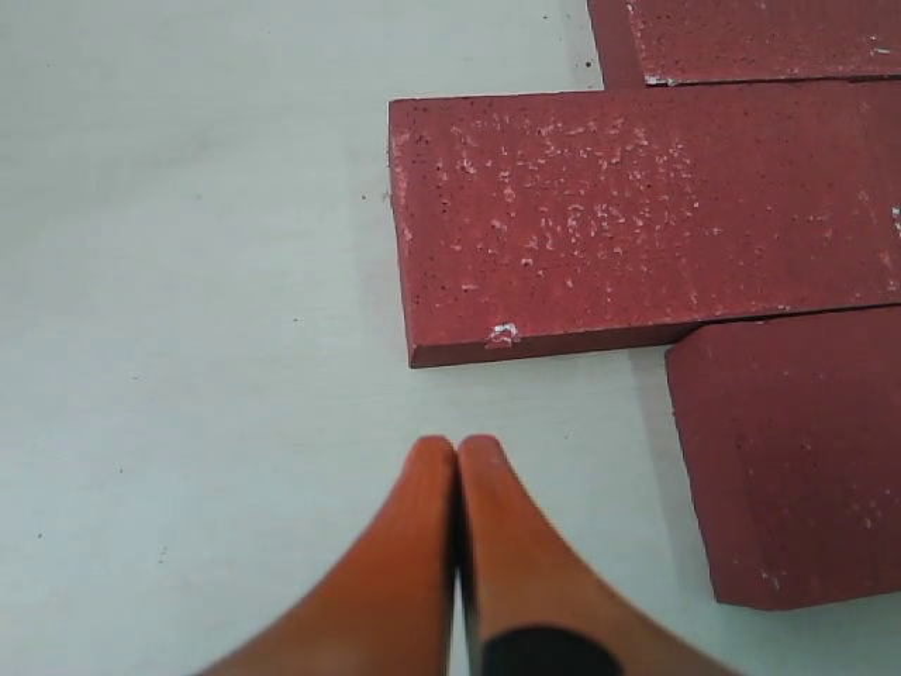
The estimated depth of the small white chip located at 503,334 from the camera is 0.30 meters.
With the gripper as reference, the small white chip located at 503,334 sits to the right.
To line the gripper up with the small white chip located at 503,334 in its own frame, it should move 0.02 meters to the right and 0.04 meters down.
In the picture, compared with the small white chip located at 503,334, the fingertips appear lower.
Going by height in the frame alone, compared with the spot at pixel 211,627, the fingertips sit higher.
